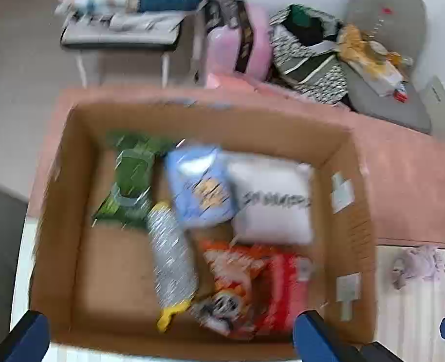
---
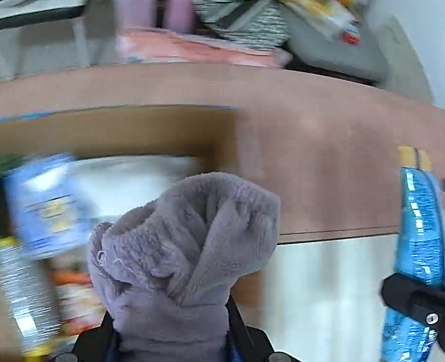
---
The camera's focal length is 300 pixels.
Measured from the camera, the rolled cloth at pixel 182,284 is 8.8 cm away.
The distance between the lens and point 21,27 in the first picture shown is 149.3 cm.
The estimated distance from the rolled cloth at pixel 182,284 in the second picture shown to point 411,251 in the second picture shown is 10.2 cm.
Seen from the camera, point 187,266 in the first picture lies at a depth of 31.3 cm.
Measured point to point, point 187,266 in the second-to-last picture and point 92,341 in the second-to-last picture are 13.0 cm apart.
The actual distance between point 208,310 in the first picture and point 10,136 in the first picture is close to 135.3 cm.
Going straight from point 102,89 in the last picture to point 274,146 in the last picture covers 22.5 cm.
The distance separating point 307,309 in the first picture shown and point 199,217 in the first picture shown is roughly 18.1 cm.
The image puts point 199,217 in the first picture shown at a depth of 34.6 cm.
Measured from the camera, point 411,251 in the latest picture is 11.2 cm away.
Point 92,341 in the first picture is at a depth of 23.0 cm.
